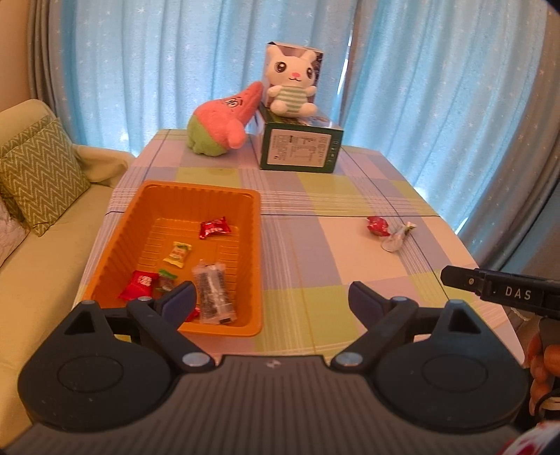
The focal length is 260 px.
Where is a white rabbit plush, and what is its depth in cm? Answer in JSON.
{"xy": [290, 76], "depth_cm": 54.8}
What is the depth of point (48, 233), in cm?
74.8
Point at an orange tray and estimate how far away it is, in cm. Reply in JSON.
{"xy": [164, 214], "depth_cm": 45.3}
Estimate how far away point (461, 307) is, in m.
0.074
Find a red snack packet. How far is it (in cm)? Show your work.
Location: (216, 226)
Opposite edges: (199, 231), (227, 224)
Span in the image = √((227 − 199)² + (231 − 224)²) = 29 px
True span ≈ 5.0 cm
Depth = focal length × true span / span in the image = 260 × 5.0 / 29 = 44.8 cm
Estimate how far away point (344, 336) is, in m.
0.337
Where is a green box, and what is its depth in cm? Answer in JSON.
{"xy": [306, 144], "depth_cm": 62.8}
